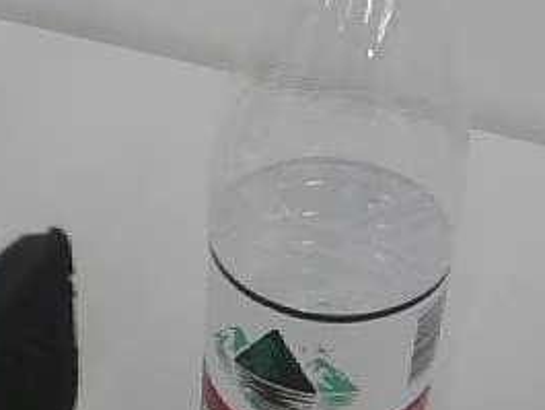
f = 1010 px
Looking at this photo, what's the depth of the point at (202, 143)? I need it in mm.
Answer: Approximately 511 mm
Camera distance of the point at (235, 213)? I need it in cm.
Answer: Approximately 24.1 cm
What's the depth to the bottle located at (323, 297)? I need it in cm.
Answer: Approximately 23.5 cm
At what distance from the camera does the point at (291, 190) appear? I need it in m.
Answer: Approximately 0.232 m
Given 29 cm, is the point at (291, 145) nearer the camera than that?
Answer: Yes
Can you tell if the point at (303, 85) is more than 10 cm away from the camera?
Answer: Yes
